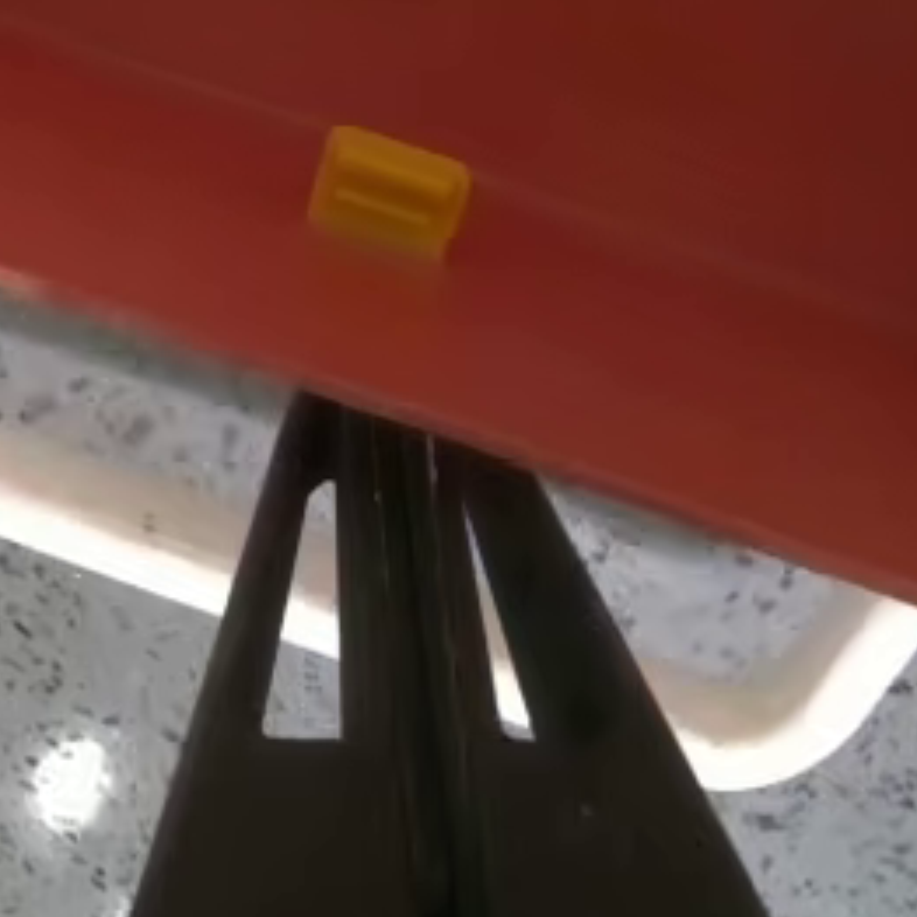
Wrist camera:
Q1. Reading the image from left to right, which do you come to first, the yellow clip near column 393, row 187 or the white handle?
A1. the white handle

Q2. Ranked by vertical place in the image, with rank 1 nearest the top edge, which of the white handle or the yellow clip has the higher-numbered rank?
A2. the white handle

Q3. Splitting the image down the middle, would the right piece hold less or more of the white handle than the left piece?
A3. less

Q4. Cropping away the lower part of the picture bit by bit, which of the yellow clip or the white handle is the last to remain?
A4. the yellow clip

